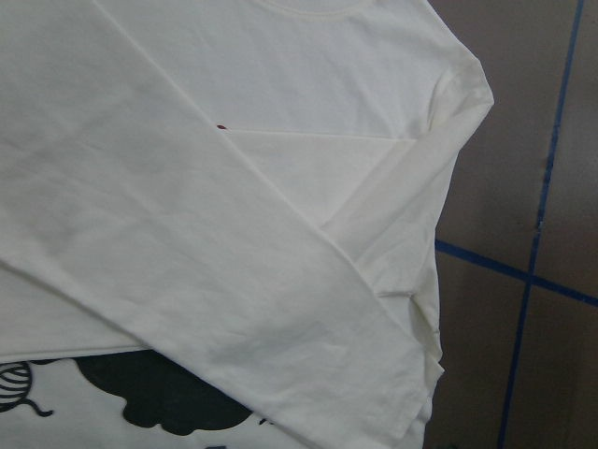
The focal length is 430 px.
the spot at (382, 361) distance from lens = 37 cm
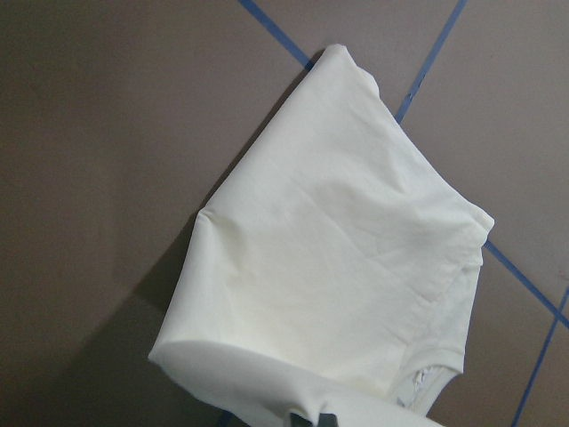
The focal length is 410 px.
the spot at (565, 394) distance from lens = 59 cm
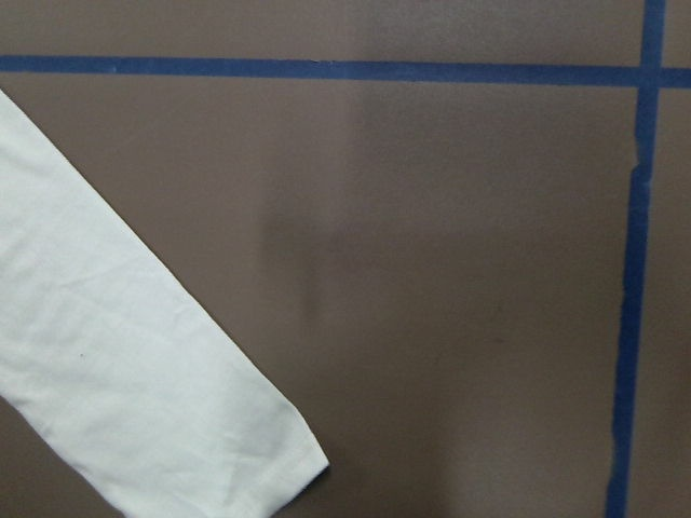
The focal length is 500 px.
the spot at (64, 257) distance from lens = 29 cm
